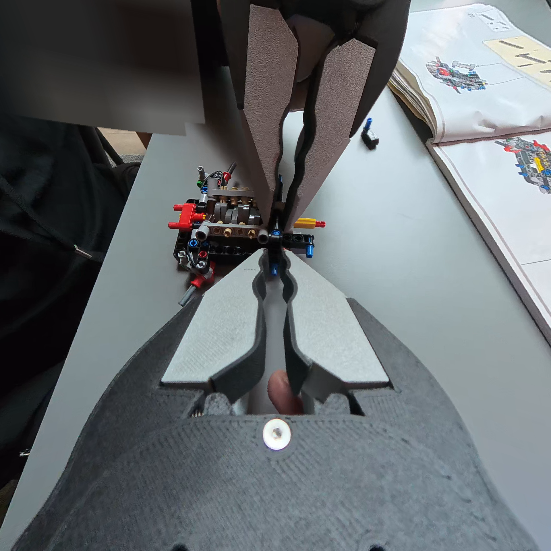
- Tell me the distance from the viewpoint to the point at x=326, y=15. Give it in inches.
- 4.5 inches
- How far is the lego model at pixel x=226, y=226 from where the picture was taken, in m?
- 0.152 metres
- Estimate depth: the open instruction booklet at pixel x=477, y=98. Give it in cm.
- 23.1 centimetres
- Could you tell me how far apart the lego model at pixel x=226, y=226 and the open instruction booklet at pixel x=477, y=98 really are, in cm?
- 28.6 centimetres
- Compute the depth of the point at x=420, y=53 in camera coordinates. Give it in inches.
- 11.1 inches
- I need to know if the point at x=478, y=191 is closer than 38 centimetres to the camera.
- yep
